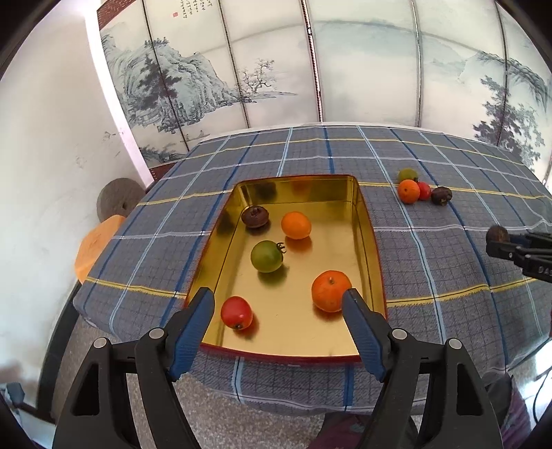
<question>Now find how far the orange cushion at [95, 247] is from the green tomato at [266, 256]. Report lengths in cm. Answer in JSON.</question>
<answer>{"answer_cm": 83.1}</answer>
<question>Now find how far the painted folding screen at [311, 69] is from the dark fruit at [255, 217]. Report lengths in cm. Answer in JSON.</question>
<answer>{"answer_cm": 84.6}</answer>
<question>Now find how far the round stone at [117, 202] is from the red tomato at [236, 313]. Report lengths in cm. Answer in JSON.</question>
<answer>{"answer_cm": 158.7}</answer>
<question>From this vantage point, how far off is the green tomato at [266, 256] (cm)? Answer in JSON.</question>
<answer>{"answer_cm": 22.6}</answer>
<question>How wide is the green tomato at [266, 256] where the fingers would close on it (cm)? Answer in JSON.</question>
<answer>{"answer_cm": 3.6}</answer>
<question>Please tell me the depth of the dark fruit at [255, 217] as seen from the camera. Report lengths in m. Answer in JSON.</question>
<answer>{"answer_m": 0.289}</answer>
